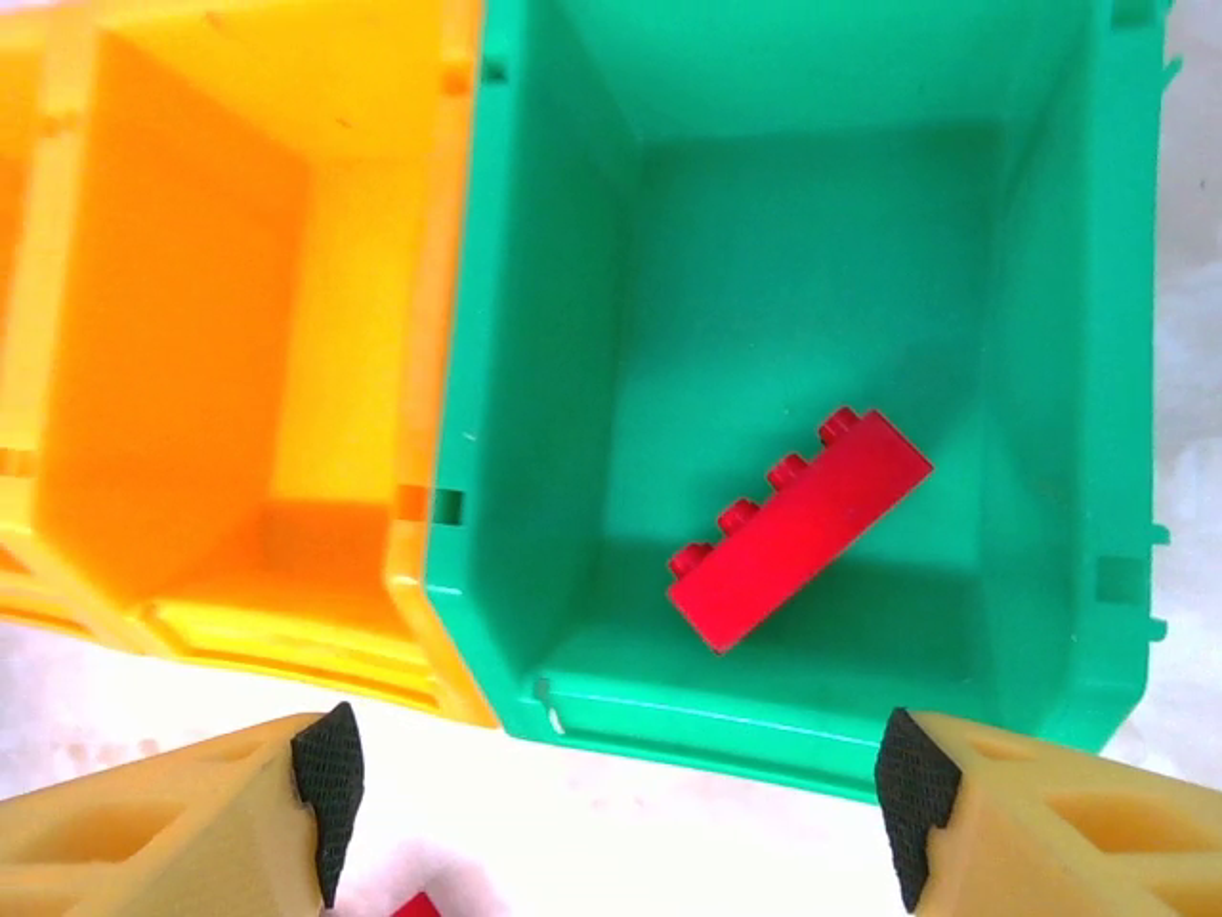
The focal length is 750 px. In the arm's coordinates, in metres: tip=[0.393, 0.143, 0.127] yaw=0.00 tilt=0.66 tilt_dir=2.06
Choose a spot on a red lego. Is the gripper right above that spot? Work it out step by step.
Red lego: at (829, 497)
Where the gripper would land: (743, 657)
Offset right in the image ≈ 0.022 m
Offset up in the image ≈ 0.037 m
Image right, in the arm's axes = (cos(yaw), sin(yaw)) = (cos(0.00), sin(0.00)) = (1.000, 0.000)
Image up, in the arm's axes = (-sin(yaw), cos(yaw)) = (0.000, 1.000)
Move = offset right × image right + offset up × image up = 0.022 × (1.000, 0.000) + 0.037 × (0.000, 1.000) = (0.022, 0.037) m
Target = tip + move = (0.393, 0.143) + (0.022, 0.037) = (0.415, 0.180) m
Length of the move = √(0.022² + 0.037²) = 0.043 m
Lined up (within 0.02 m)? 0.043 ≥ 0.02, so no
